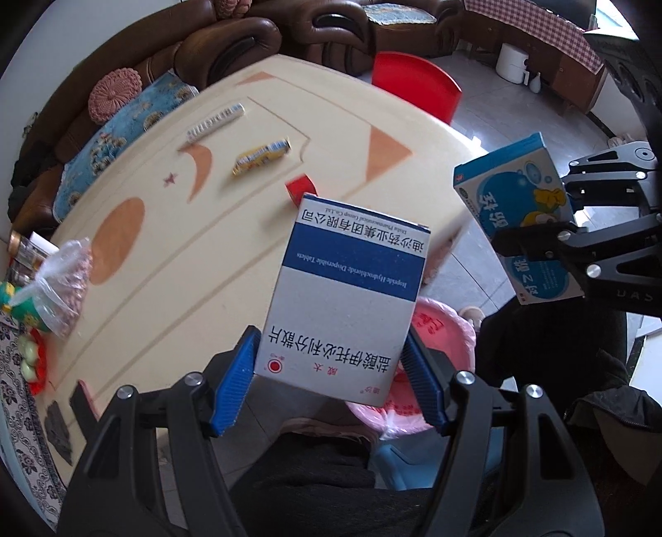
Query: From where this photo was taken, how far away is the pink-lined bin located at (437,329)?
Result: 491 millimetres.
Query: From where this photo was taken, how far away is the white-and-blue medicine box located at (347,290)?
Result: 104 millimetres.
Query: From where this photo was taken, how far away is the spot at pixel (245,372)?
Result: 94 millimetres.
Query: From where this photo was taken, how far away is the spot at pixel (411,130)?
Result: 374 millimetres.
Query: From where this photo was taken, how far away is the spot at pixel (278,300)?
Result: 104 millimetres.
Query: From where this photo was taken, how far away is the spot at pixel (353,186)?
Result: 336 millimetres.
